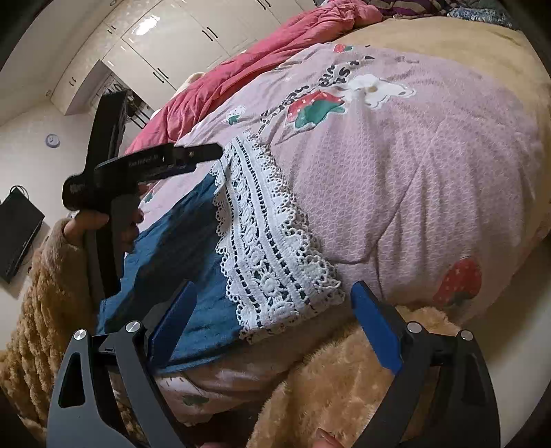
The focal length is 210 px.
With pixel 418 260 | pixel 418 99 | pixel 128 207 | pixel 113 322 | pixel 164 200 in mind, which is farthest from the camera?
pixel 164 200

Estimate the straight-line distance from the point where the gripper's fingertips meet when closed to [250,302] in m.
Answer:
0.020

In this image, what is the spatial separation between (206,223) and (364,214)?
0.472 feet

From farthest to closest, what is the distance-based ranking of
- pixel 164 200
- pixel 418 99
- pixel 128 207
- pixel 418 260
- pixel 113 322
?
pixel 164 200 → pixel 113 322 → pixel 128 207 → pixel 418 99 → pixel 418 260

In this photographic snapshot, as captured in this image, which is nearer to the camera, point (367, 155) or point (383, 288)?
point (383, 288)

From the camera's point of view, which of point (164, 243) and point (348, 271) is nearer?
point (348, 271)

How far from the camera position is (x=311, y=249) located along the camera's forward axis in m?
0.117

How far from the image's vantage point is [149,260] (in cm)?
23.2

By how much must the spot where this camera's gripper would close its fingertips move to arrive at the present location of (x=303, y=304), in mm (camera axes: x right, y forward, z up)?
(15, -20, -6)

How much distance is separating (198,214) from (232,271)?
0.321 ft

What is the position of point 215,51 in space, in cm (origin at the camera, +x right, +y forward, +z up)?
(-72.8, 187.8, 216.3)

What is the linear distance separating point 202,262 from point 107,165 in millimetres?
119

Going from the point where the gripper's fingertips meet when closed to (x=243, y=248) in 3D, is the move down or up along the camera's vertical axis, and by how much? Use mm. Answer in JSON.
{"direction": "up", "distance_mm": 21}

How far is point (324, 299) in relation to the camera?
0.109 meters

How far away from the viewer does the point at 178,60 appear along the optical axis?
180.7cm

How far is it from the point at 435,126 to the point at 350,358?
6.67 inches

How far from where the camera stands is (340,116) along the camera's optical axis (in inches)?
6.51

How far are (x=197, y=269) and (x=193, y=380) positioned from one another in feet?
0.361

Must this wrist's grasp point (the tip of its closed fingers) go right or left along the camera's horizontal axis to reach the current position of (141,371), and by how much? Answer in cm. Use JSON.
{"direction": "left", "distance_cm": 4.2}

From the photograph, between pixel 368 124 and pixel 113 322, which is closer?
pixel 368 124

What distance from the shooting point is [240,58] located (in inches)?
28.76

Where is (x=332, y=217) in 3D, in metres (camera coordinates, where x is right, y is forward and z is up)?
(0.036, 0.128, 0.005)

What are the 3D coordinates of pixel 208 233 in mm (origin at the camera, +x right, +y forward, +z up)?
(-59, 187, -6)

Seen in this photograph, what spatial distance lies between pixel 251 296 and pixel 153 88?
2.986 meters

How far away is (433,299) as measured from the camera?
0.342 feet

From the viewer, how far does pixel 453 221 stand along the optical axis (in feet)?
0.302

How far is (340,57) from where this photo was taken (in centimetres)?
28.5
